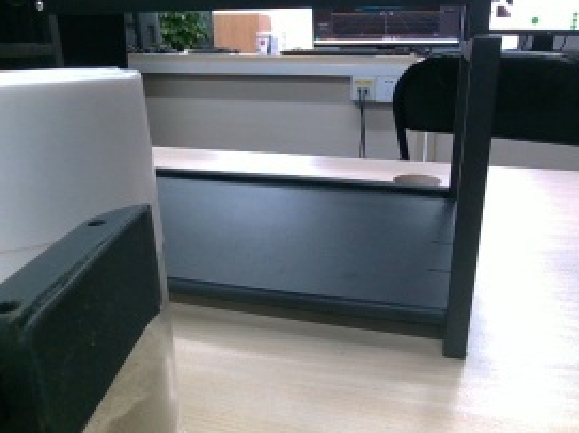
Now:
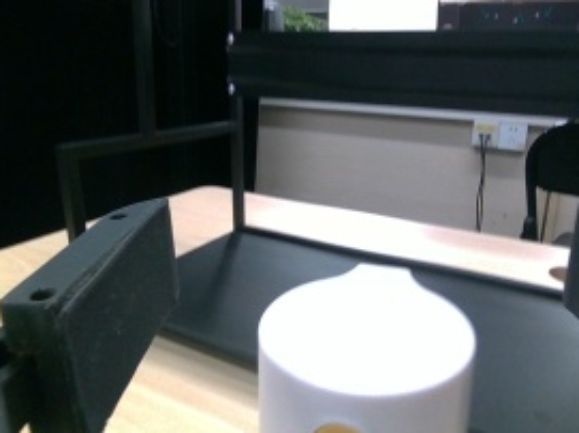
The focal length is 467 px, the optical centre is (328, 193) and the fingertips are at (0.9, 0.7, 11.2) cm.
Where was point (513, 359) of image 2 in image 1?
[344, 238]
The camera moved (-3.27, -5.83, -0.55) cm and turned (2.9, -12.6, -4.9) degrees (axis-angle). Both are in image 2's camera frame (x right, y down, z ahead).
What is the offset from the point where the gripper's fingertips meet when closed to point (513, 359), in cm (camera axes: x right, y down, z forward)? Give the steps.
Same point in image 1: (344, 238)
Lens distortion: small
With the camera's turn undone = (344, 238) rotated by (-2.9, 12.6, 4.9) degrees = (444, 270)
Shift in y = 270 - 359 = -89 px
Pixels from centre = 270 - 193 = 77 px
Depth = (focal length * move down - pixels from centre * move ahead) / shift = (467 * (-5.83) - 77 * (-0.55)) / (-89) = (-2722.61 - (-42.35)) / (-89) = -2680.26 / (-89) = 30.1 cm
Right of the camera = (x - centre x) * depth / focal length = (513 - 328) * 30.1 / 467 = 11.9 cm
Down from the camera = (y - centre y) * depth / focal length = (359 - 193) * 30.1 / 467 = 10.7 cm
From the fingertips = (right, down, depth) - fingertips = (11.9, 10.7, 30.1) - (0.9, 0.7, 11.2) = (11.0, 10.0, 18.9) cm
Would the fingertips close on that exact spot? no
